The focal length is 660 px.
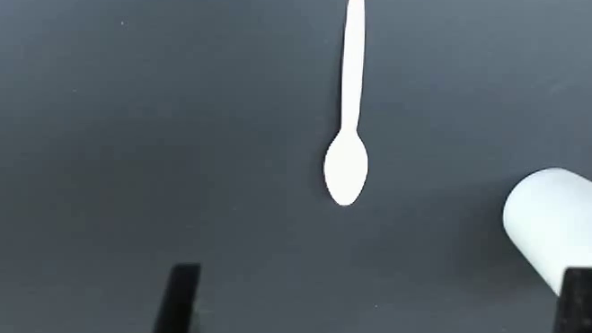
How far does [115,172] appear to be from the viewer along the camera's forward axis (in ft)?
1.511

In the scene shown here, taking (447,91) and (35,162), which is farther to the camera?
(447,91)

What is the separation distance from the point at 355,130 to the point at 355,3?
0.287 feet

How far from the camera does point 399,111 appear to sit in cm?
48.4

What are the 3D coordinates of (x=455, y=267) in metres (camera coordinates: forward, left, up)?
(0.542, -0.130, -0.083)

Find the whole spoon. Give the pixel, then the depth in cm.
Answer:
[349, 101], 47.0 cm

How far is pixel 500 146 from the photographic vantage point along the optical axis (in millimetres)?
510

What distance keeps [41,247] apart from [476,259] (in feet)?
1.120

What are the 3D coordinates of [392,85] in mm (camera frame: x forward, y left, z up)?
(476, -68, 57)

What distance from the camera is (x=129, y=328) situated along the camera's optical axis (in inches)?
19.98

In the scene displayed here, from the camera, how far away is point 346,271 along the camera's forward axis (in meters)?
0.525

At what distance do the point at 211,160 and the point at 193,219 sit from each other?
0.048m

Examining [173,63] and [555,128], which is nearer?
[173,63]

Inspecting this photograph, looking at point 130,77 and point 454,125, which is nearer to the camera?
point 130,77

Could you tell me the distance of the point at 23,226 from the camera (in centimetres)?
46.2

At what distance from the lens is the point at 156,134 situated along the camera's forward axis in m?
0.456

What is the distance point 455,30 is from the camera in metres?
0.471

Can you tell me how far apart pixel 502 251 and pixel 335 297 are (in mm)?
142
